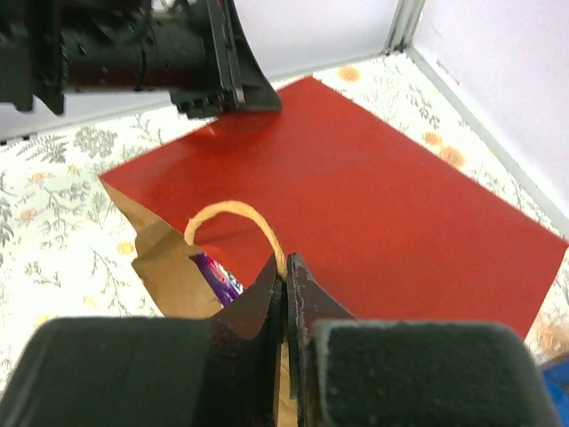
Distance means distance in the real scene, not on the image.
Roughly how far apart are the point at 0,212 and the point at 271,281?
0.460 meters

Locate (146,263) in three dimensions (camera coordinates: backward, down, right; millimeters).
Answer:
(-367, 49, -150)

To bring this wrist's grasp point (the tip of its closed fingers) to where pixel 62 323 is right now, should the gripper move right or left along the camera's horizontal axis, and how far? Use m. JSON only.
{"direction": "left", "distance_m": 0.022}

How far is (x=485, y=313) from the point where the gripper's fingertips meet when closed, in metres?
0.147

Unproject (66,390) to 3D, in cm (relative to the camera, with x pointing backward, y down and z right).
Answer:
(-3.0, 1.5, -2.0)

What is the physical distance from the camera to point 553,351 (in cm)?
36.3

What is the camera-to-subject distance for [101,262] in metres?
0.389

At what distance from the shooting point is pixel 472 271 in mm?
233

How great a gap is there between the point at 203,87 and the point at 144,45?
0.061 m

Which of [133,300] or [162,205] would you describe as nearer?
[162,205]

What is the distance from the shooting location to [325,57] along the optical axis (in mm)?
628

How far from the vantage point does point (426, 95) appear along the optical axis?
1.823 ft

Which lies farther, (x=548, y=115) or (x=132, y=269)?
(x=548, y=115)

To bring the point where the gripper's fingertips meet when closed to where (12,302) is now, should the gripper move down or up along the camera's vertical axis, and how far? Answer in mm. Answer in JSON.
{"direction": "down", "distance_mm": 70}

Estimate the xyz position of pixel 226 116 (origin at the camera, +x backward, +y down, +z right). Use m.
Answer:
(-0.316, -0.092, -0.056)

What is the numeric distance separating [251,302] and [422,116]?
1.712 feet

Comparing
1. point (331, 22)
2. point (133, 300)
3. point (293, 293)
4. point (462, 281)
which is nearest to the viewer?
point (293, 293)

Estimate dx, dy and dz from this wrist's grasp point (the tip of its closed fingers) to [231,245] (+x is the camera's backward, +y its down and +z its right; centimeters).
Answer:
(-5.5, -0.2, -3.2)

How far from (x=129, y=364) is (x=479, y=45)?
62.2 cm

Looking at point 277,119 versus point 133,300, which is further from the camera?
point 133,300

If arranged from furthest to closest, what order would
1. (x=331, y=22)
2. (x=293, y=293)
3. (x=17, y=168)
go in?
1. (x=331, y=22)
2. (x=17, y=168)
3. (x=293, y=293)

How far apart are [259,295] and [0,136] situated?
0.569 metres

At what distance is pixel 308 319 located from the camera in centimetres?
7.7

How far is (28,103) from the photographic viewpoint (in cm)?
19.2

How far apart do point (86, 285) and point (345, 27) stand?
0.556 m

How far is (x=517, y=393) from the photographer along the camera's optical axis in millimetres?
30

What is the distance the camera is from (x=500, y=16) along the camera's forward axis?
46.5 centimetres
